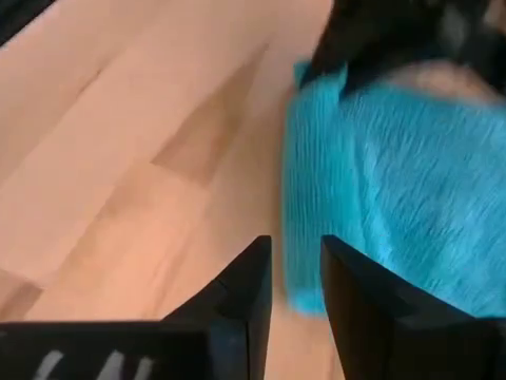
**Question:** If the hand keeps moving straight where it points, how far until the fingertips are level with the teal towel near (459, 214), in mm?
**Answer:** 80mm.

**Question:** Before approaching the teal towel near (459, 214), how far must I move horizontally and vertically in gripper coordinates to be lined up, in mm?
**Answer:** 99mm to the right, 24mm down.

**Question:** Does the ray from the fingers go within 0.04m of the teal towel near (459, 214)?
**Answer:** Nope.

